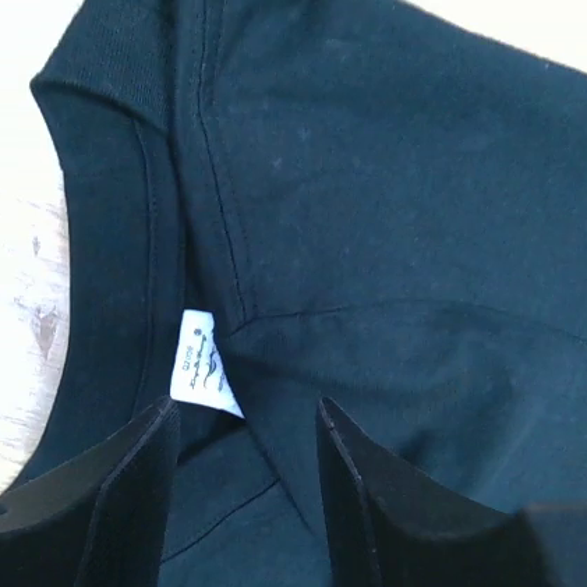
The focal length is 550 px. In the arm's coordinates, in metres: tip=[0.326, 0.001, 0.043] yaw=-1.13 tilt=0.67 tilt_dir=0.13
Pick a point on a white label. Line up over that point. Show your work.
White label: pixel (200, 382)
Going straight down, the gripper lands at: (229, 384)
Error right in the image ≈ -0.009 m
Error up in the image ≈ 0.001 m
Image right, in the arm's axes = (cos(yaw), sin(yaw)) = (cos(-1.13), sin(-1.13)) = (0.427, -0.904)
Image up, in the arm's axes = (-sin(yaw), cos(yaw)) = (0.904, 0.427)
Move = error right × image right + error up × image up = -0.009 × (0.427, -0.904) + 0.001 × (0.904, 0.427) = (-0.003, 0.009) m
New position = tip + move = (0.326, 0.001) + (-0.003, 0.009) = (0.323, 0.010) m
Length of the move = √((-0.003)² + 0.009²) = 0.009 m
Lined up before the move (within 0.02 m)? 0.009 < 0.02, so yes
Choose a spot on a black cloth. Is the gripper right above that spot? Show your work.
Black cloth: pixel (432, 229)
Going straight down, the gripper lands at: (229, 384)
Error right in the image ≈ 0.068 m
Error up in the image ≈ 0.046 m
Image right, in the arm's axes = (cos(yaw), sin(yaw)) = (cos(-1.13), sin(-1.13)) = (0.427, -0.904)
Image up, in the arm's axes = (-sin(yaw), cos(yaw)) = (0.904, 0.427)
Move = error right × image right + error up × image up = 0.068 × (0.427, -0.904) + 0.046 × (0.904, 0.427) = (0.071, -0.042) m
New position = tip + move = (0.326, 0.001) + (0.071, -0.042) = (0.397, -0.041) m
Length of the move = √(0.071² + (-0.042)²) = 0.082 m
Lined up (within 0.02 m)? 0.082 ≥ 0.02, so no
